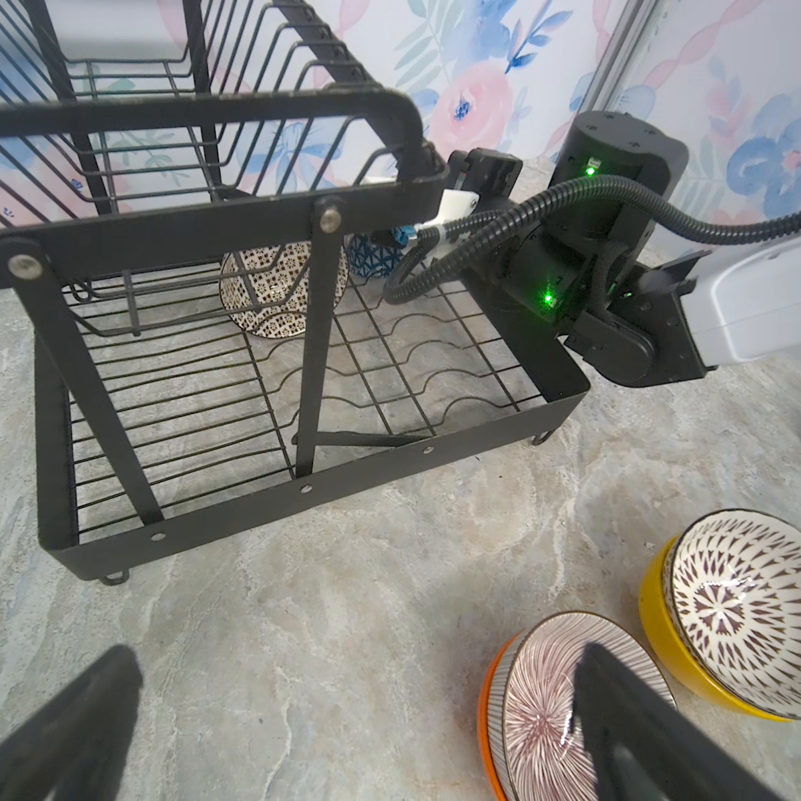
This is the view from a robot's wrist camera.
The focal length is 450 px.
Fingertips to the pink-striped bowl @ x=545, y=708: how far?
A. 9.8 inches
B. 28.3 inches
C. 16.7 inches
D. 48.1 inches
A
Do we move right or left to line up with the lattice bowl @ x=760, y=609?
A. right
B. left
A
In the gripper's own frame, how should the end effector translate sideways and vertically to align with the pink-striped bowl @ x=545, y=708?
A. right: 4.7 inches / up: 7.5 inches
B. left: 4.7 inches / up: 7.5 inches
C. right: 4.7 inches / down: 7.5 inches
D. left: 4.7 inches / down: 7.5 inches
C
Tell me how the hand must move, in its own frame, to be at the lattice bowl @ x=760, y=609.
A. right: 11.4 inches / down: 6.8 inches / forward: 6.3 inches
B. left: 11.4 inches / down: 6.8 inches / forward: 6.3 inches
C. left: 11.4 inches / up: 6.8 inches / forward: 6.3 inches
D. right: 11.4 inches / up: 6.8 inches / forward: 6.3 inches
A
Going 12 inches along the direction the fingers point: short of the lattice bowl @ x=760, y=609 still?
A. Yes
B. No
B
